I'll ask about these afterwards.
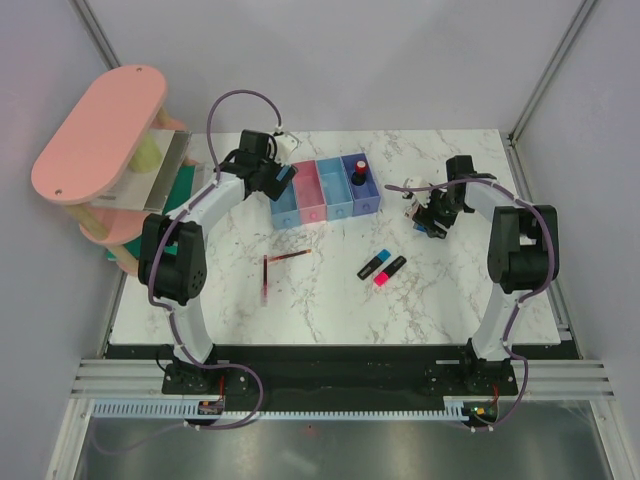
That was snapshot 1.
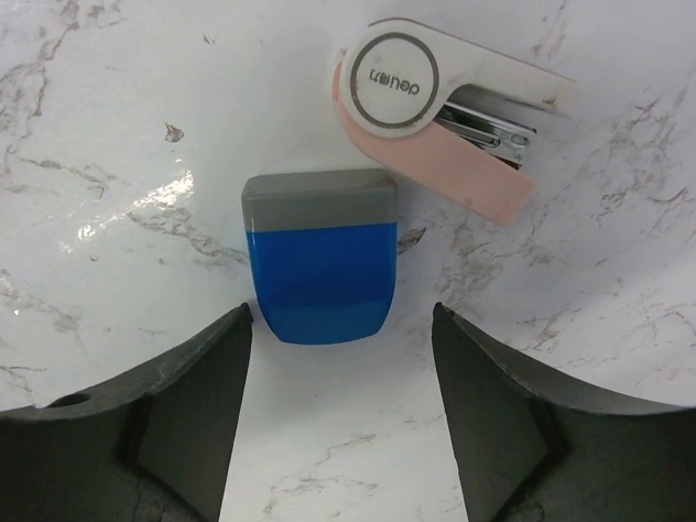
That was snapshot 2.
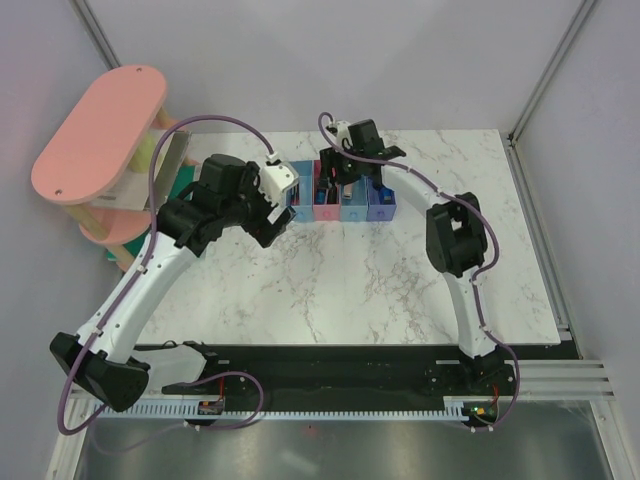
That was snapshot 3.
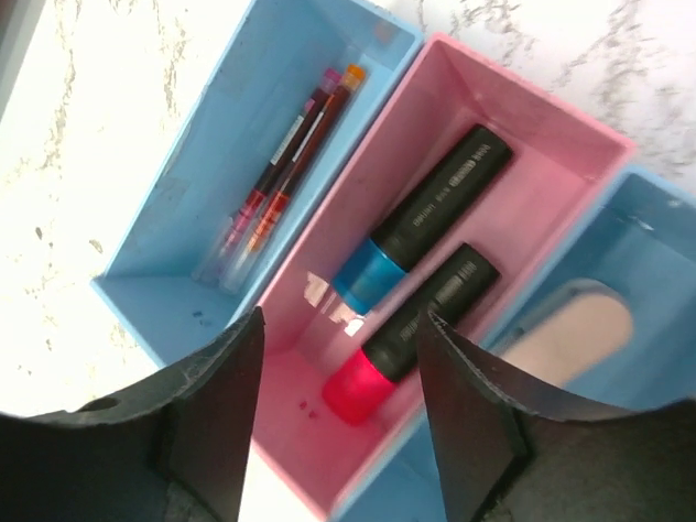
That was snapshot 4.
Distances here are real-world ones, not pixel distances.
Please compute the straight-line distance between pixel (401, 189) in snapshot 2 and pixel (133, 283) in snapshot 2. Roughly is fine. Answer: about 9 cm
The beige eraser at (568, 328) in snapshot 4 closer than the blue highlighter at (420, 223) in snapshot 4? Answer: yep
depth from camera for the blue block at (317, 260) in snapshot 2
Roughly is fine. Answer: about 12 cm
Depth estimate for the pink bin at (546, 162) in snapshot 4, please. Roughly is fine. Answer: about 19 cm
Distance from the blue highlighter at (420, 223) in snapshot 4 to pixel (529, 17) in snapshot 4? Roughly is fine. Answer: about 11 cm
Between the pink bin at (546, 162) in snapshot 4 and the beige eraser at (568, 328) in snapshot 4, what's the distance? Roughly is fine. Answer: about 8 cm
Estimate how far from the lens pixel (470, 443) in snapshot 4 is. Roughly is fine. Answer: about 9 cm
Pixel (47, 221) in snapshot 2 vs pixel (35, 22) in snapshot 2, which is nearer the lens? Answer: pixel (35, 22) in snapshot 2
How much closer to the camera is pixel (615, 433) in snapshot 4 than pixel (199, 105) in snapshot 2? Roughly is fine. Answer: 8 cm
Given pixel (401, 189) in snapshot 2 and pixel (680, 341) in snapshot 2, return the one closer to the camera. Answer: pixel (401, 189) in snapshot 2
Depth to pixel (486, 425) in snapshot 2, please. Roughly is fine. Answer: about 9 cm
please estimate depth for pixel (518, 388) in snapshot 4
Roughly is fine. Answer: about 8 cm
